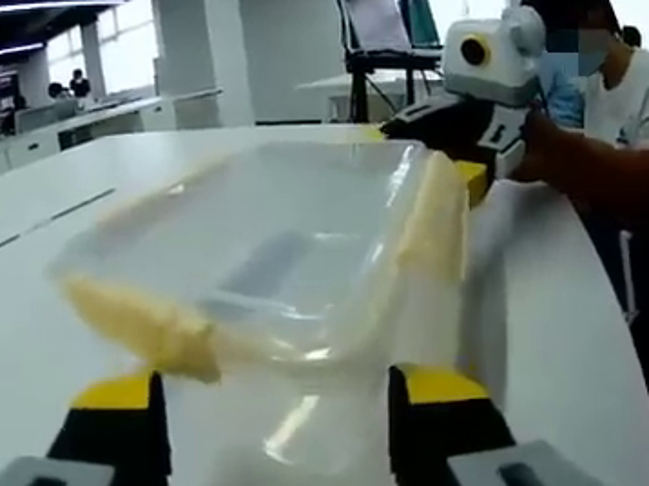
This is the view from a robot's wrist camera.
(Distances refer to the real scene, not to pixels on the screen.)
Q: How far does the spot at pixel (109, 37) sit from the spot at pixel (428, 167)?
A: 20.7 ft.
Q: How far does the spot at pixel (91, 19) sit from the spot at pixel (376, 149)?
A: 21.7 ft.
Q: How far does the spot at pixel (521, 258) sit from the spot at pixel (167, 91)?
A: 15.4 ft.
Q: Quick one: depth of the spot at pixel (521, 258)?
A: 0.8 ft.
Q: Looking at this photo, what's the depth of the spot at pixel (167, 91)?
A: 13.4 ft.
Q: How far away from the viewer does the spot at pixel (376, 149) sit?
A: 0.8 ft.
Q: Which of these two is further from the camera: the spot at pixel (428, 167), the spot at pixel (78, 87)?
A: The spot at pixel (78, 87).
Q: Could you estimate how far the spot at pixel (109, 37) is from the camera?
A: 15.0 ft.
